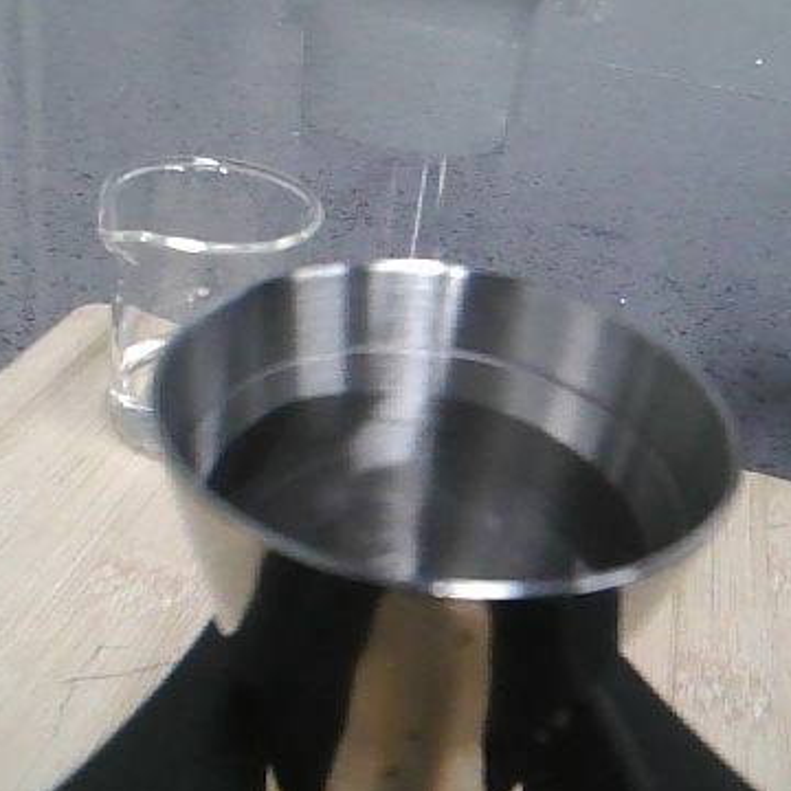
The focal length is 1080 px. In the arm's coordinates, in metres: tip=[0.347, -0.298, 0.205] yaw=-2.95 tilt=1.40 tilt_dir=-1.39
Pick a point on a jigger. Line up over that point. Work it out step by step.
Jigger: pixel (440, 466)
Spot straight below the gripper: (401, 681)
Offset right in the image ≈ 0.001 m
Offset up in the image ≈ 0.012 m
Image right, in the arm's axes = (cos(yaw), sin(yaw)) = (cos(-2.95), sin(-2.95)) = (-0.982, -0.190)
Image up, in the arm's axes = (-sin(yaw), cos(yaw)) = (0.190, -0.982)
Move = offset right × image right + offset up × image up = 0.001 × (-0.982, -0.190) + 0.012 × (0.190, -0.982) = (0.001, -0.012) m
Goal = tip + move = (0.347, -0.298) + (0.001, -0.012) = (0.348, -0.310) m
Distance to move = √(0.001² + (-0.012)²) = 0.012 m
Already lined up (within 0.02 m)? 0.012 < 0.02, so yes
